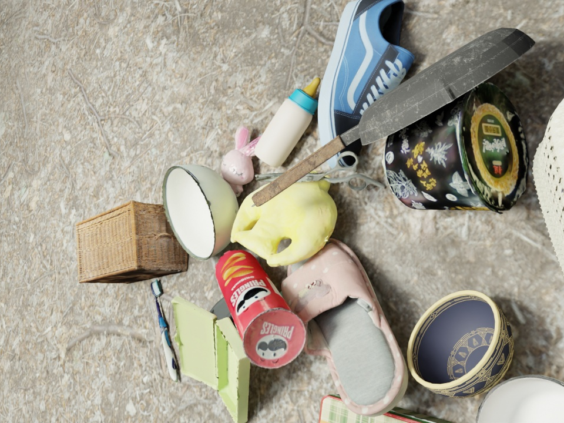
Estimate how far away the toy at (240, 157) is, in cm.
86.1
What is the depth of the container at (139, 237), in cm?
94.9
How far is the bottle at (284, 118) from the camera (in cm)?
80.1
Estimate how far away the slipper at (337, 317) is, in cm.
64.9
